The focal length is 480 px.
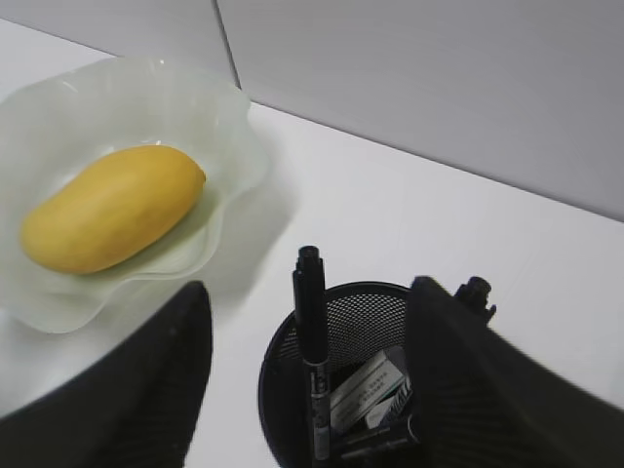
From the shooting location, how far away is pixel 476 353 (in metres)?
0.085

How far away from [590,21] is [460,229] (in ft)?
0.433

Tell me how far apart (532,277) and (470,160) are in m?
0.089

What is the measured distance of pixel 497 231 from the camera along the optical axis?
301 mm

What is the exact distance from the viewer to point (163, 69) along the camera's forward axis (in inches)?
14.04

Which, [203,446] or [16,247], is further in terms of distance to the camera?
[16,247]

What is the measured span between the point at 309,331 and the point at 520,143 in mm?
210

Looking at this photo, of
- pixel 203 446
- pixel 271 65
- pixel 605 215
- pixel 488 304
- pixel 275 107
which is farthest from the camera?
pixel 275 107

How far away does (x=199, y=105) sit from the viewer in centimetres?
34.9

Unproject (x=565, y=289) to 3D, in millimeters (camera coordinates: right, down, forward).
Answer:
(142, 41, 273)

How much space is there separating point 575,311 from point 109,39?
44.1 centimetres

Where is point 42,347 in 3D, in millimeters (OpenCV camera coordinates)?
(-161, 78, 286)

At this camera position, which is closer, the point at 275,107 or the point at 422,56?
the point at 422,56

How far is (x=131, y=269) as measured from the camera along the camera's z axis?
1.032 ft

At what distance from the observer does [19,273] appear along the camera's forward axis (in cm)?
29.8

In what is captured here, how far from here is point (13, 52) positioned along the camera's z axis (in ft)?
1.620

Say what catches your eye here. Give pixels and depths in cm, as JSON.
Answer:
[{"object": "black pen", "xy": [312, 341], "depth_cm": 14.8}, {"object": "small white-sleeved eraser", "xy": [370, 391], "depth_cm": 21.4}]

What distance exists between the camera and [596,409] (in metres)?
0.068
